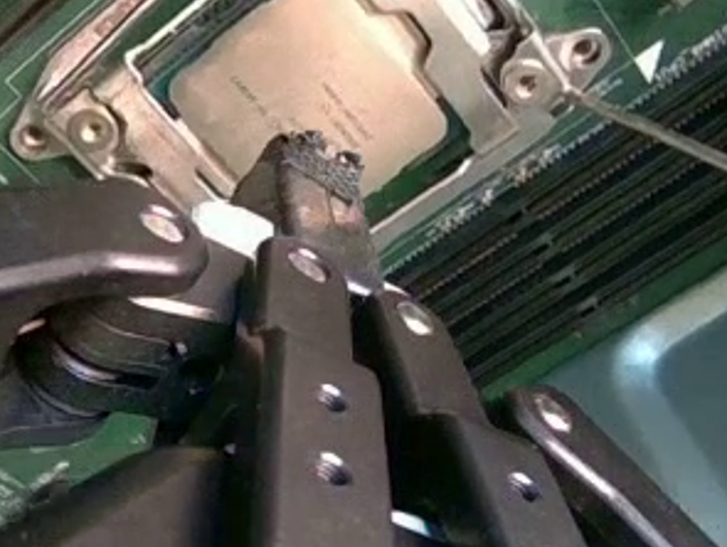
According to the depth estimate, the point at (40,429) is 4.5 inches from the camera.
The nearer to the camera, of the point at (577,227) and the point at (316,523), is the point at (316,523).
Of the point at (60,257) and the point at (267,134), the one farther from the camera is the point at (267,134).
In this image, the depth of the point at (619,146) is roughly 8.0 inches.
